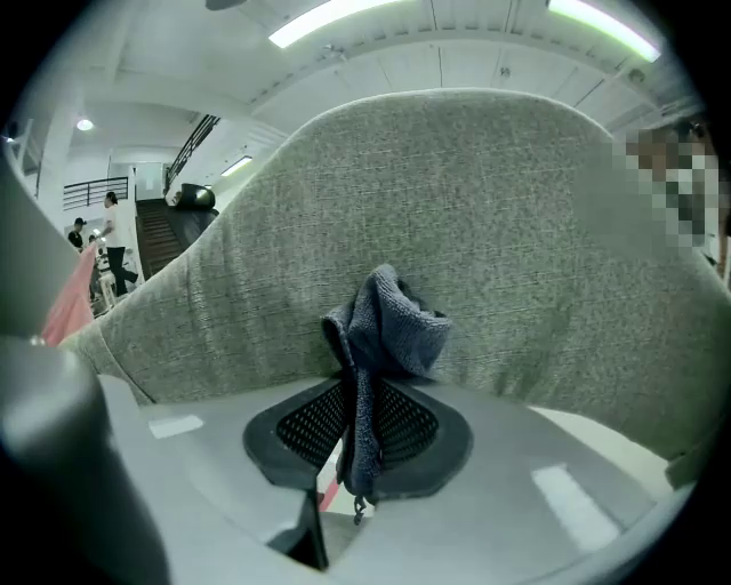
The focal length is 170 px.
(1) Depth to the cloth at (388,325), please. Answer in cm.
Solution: 9.6
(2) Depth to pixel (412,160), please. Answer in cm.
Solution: 10.0
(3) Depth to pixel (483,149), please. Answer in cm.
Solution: 8.3
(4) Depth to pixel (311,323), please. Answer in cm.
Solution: 12.1
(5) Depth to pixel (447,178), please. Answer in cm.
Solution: 9.5
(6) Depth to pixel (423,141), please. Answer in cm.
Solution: 9.6
